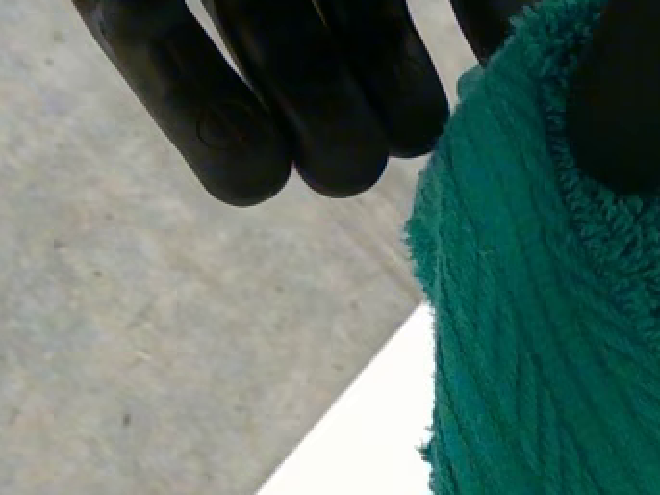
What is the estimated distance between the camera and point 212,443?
0.528m

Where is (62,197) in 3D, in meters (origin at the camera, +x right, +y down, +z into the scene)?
(-0.163, -0.032, 0.488)

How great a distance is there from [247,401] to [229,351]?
0.037m

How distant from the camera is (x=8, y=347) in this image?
0.482 metres

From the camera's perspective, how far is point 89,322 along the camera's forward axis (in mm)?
498

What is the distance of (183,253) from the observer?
515 millimetres

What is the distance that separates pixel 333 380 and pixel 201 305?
0.356 ft

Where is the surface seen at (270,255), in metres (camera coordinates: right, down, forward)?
(-0.040, 0.005, 0.534)

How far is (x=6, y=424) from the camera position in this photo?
0.485 metres

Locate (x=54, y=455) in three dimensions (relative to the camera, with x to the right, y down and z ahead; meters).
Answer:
(-0.167, 0.127, 0.495)

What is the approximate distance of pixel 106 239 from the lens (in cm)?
49.8

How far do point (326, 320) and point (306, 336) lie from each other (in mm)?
17

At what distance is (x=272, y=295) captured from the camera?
536 millimetres

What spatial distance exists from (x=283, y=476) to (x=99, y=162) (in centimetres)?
23.8

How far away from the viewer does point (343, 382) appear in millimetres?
552

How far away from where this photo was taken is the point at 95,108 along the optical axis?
493mm
